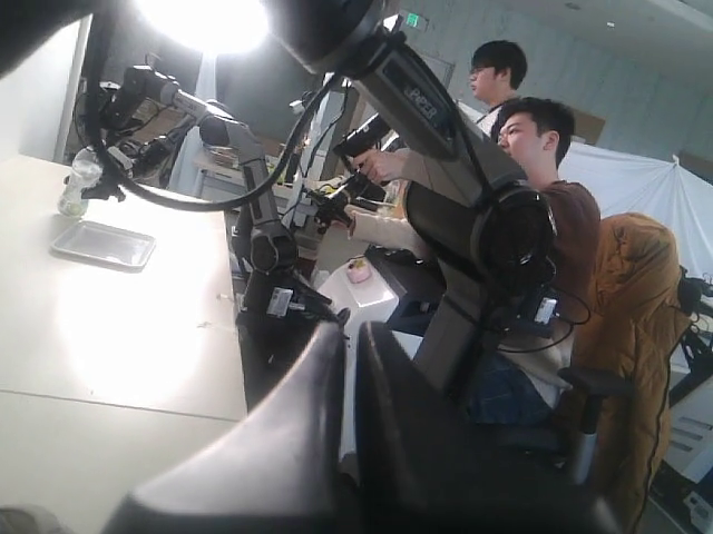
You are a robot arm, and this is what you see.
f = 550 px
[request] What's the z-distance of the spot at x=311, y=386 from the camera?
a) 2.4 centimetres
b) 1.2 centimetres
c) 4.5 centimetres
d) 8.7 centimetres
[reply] d
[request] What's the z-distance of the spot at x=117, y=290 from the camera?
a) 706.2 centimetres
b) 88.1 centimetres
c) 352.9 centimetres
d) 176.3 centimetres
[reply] b
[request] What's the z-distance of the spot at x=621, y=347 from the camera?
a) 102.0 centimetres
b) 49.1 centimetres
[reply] a
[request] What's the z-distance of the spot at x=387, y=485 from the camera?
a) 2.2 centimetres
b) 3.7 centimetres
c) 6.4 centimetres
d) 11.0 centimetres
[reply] c
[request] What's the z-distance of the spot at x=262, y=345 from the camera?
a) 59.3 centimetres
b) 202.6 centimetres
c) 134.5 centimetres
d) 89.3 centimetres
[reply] d
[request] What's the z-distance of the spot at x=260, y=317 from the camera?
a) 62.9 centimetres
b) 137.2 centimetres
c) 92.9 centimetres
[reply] c
